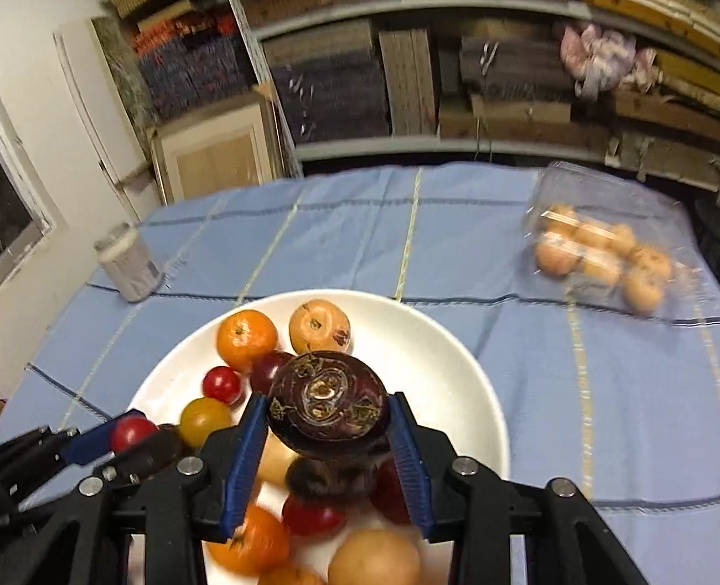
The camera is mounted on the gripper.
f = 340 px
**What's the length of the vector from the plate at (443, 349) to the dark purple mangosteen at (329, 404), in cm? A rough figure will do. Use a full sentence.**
The plate at (443, 349) and the dark purple mangosteen at (329, 404) are 12 cm apart.

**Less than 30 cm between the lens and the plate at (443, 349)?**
Yes

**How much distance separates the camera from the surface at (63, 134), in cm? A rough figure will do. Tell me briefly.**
The camera depth at the surface at (63, 134) is 84 cm.

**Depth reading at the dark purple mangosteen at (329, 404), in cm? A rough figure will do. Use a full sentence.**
The dark purple mangosteen at (329, 404) is at a depth of 11 cm.

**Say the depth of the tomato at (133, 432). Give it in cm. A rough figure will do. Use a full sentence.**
Along the camera's viewing axis, the tomato at (133, 432) is 14 cm out.

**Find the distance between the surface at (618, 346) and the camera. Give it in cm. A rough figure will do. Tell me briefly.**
The depth of the surface at (618, 346) is 21 cm.

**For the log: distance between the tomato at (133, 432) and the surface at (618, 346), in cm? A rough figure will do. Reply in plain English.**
Straight-line distance, the tomato at (133, 432) to the surface at (618, 346): 35 cm.

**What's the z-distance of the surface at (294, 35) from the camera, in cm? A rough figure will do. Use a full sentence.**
From the lens, the surface at (294, 35) is about 93 cm away.

